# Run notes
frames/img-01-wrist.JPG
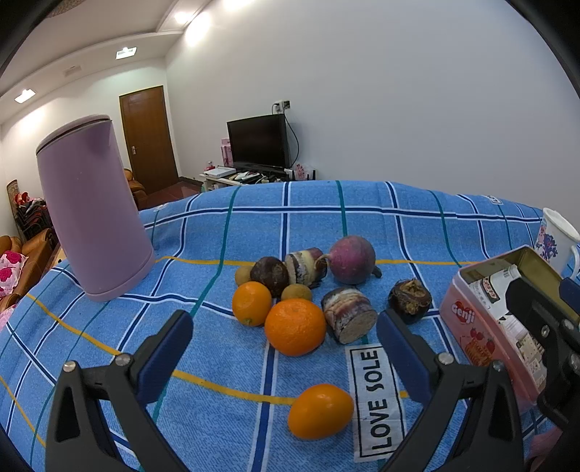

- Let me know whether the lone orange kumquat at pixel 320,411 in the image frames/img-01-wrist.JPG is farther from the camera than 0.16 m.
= no
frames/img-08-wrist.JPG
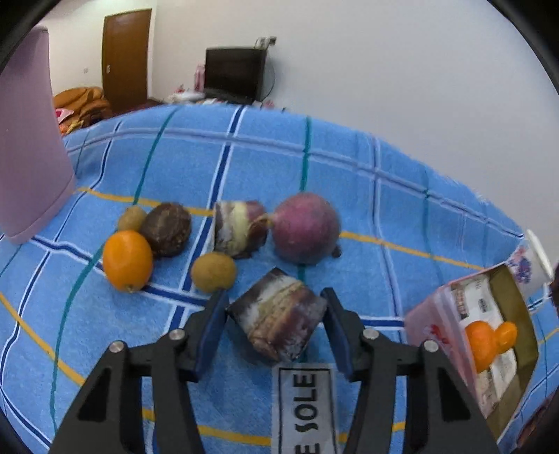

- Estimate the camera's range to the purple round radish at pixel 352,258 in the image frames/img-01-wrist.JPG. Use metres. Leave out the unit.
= 0.20
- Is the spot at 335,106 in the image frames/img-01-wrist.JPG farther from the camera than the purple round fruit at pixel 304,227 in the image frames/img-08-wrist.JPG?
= yes
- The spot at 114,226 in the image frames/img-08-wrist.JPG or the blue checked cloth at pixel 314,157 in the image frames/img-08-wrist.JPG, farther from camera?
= blue checked cloth at pixel 314,157 in the image frames/img-08-wrist.JPG
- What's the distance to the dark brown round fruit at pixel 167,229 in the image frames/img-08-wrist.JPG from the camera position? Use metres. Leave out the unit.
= 0.13
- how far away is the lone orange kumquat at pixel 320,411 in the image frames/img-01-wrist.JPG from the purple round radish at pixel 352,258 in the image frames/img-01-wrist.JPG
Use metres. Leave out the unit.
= 0.14
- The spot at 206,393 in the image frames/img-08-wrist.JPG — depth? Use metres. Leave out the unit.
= 0.09
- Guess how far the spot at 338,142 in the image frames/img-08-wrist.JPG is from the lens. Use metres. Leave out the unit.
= 0.21
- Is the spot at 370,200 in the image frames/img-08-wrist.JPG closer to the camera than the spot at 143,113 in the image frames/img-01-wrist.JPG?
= yes
